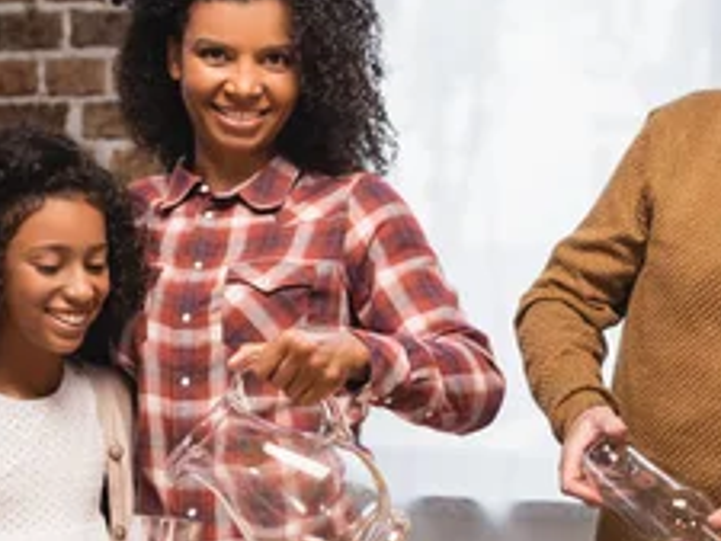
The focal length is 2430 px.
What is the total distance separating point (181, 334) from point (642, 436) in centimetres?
45

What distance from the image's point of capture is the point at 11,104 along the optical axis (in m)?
3.56

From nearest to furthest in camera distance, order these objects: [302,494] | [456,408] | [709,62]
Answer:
[302,494] → [456,408] → [709,62]

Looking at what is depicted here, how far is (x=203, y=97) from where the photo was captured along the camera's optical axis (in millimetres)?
2275

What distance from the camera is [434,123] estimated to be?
3533 mm

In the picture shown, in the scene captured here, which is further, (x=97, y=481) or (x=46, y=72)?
(x=46, y=72)

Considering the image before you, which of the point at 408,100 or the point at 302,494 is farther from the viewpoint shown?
the point at 408,100

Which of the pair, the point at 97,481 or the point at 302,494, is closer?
the point at 302,494

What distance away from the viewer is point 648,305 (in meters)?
2.29

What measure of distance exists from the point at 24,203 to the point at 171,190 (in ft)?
0.46

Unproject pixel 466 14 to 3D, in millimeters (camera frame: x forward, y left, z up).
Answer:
(3524, -154, 372)

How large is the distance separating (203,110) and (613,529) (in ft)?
1.84

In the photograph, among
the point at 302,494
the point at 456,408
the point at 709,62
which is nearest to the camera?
the point at 302,494

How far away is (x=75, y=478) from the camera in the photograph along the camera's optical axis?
229 centimetres

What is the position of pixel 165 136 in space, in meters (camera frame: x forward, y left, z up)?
(2.44, 0.20, 0.13)

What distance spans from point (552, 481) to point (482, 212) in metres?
0.40

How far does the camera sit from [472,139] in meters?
3.53

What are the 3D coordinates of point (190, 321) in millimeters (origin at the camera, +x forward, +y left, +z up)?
(2253, 157, -47)

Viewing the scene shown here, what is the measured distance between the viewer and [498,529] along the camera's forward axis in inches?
138

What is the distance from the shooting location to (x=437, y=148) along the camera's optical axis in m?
3.54

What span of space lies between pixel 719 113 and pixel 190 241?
20.7 inches

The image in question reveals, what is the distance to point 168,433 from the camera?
2.25m

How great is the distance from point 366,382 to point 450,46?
149cm
